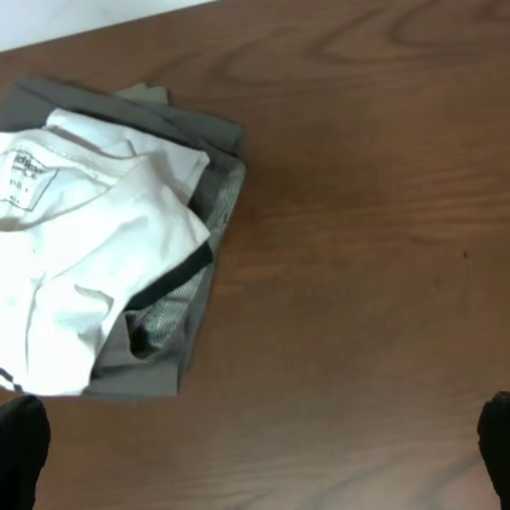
<question>Tool tip moves 4 inches along its heading. Still short of the white cloth at [55, 227] afterwards?
A. Yes
B. No</question>
<answer>A</answer>
<question>Left or right: where is the white cloth at [55, 227] relative to the jaws?
A. left
B. right</question>
<answer>A</answer>
